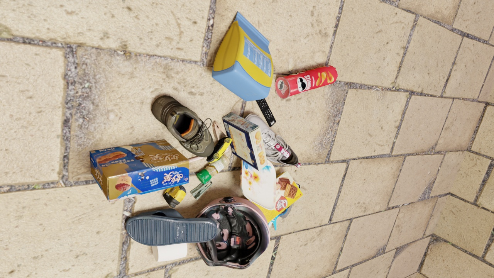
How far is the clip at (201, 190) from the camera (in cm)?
112.3
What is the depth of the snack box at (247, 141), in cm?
108.2
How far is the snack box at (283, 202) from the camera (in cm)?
127.5
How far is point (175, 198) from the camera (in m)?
1.026
